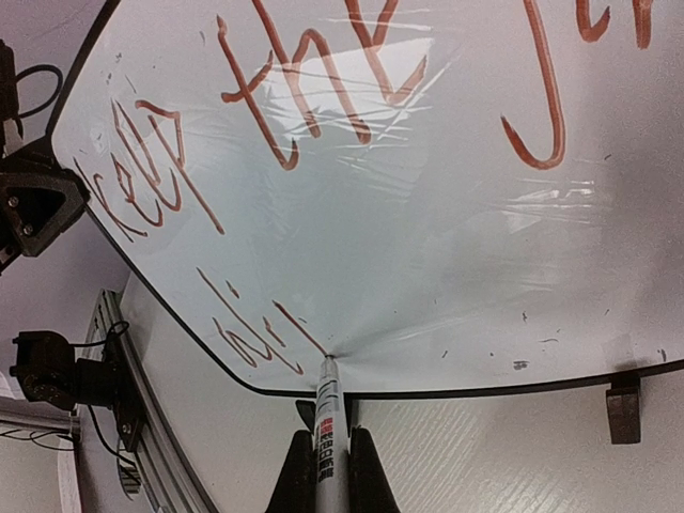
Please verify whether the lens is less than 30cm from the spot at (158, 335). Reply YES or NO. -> NO.
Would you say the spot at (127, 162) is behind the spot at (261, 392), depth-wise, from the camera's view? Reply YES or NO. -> NO.
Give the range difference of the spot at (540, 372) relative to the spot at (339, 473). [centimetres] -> 4.6cm.
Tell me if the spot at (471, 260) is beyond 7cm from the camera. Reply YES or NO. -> YES.
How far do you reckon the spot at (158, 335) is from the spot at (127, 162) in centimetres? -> 33.6cm.
